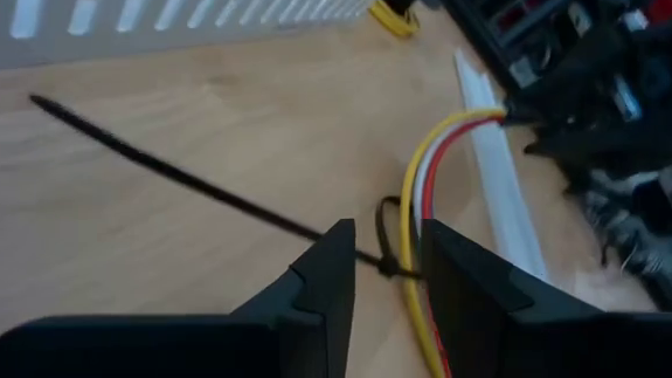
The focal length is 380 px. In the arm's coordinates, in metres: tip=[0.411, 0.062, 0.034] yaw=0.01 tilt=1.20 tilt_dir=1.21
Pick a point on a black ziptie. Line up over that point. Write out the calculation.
Black ziptie: at (191, 179)
Going straight down, the gripper lands at: (314, 276)
Error right in the image ≈ -0.049 m
Error up in the image ≈ 0.016 m
Image right, in the arm's axes = (cos(yaw), sin(yaw)) = (cos(0.01), sin(0.01)) = (1.000, 0.010)
Image up, in the arm's axes = (-sin(yaw), cos(yaw)) = (-0.010, 1.000)
Move = error right × image right + error up × image up = -0.049 × (1.000, 0.010) + 0.016 × (-0.010, 1.000) = (-0.049, 0.016) m
Target = tip + move = (0.411, 0.062) + (-0.049, 0.016) = (0.362, 0.078) m
Length of the move = √((-0.049)² + 0.016²) = 0.052 m
Lined up to begin with (within 0.02 m)? 0.052 ≥ 0.02, so no
